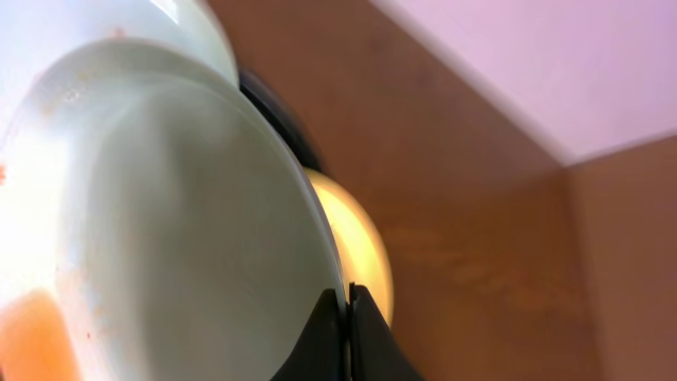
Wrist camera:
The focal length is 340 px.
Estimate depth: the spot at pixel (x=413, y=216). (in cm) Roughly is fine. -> 40
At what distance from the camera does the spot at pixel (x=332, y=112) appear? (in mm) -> 372
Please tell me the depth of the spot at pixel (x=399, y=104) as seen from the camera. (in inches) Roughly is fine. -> 18
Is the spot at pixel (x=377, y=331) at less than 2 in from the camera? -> Nope
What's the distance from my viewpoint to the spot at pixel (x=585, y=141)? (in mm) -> 692
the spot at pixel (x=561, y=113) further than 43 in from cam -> Nope
